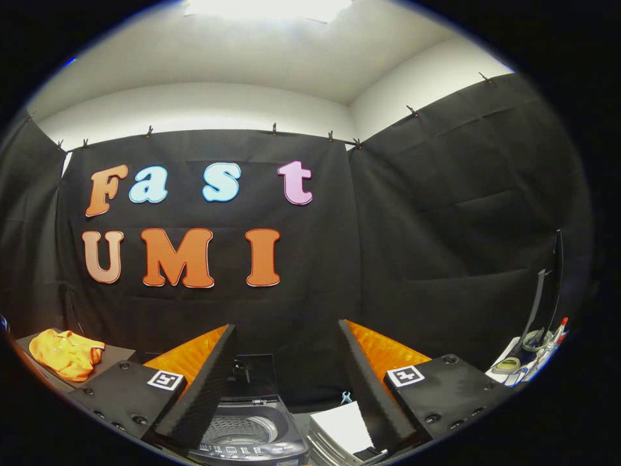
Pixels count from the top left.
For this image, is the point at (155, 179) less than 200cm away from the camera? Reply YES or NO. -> YES.
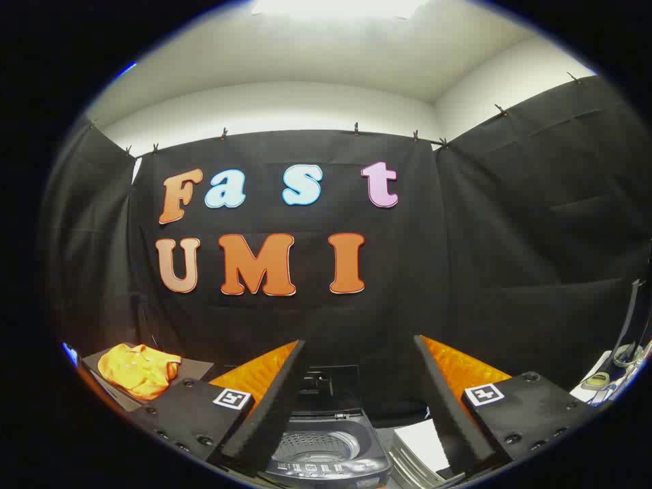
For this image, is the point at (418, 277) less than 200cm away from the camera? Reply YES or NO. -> YES.
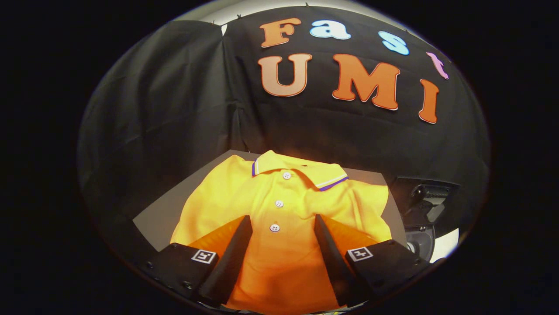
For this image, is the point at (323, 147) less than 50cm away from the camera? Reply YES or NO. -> NO.
